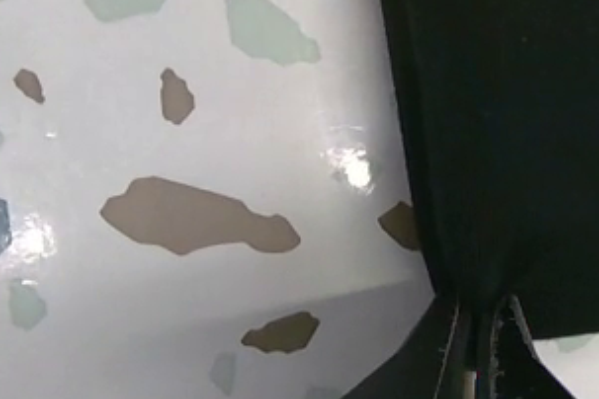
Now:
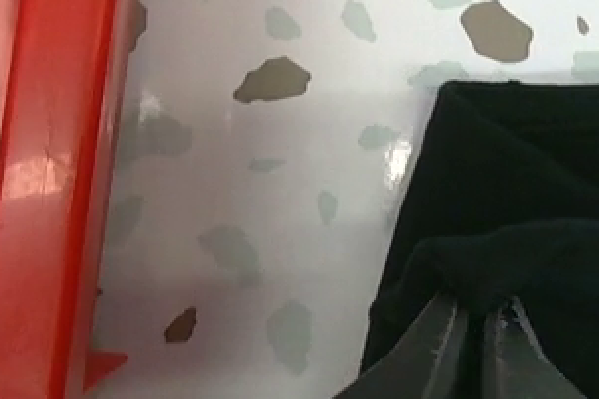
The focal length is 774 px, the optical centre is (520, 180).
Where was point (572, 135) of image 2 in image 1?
out of view
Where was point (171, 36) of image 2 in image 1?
out of view
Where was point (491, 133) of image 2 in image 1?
out of view
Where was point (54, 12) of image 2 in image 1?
out of view
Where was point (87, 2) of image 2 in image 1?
out of view
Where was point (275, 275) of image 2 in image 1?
out of view
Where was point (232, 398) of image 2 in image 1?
out of view
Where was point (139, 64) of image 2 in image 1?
out of view
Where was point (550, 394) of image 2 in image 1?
on the gripper
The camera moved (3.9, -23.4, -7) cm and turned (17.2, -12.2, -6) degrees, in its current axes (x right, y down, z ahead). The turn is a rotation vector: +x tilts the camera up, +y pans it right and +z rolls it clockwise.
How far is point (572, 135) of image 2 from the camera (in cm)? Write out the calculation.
In image 1: out of view, so can't triangulate
Depth: about 21.3 cm
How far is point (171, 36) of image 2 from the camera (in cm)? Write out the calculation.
In image 1: out of view, so can't triangulate
Depth: about 19.6 cm
